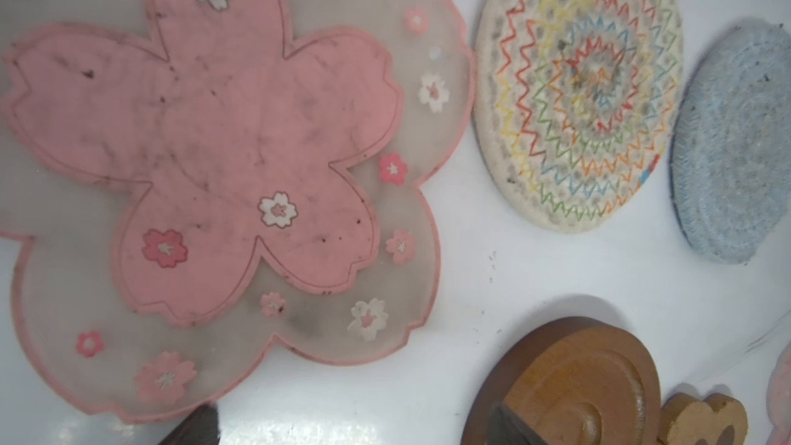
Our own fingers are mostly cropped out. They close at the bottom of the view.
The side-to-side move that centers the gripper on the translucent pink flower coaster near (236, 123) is 3.1 cm left.
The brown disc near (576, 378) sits 10.4 cm from the gripper's fingertips.
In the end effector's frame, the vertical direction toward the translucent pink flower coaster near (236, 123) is up.
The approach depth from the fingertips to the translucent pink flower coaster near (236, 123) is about 3.0 cm.
